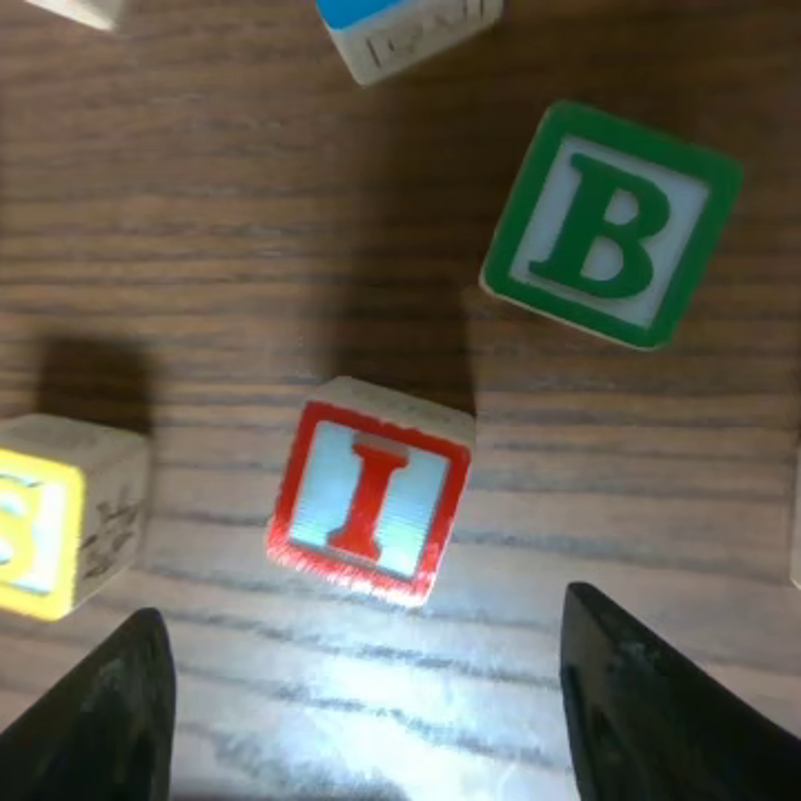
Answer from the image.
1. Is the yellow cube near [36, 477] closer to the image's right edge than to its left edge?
no
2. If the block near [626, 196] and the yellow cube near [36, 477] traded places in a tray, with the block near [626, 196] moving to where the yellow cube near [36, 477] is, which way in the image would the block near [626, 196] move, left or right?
left
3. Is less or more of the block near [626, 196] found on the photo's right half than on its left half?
more
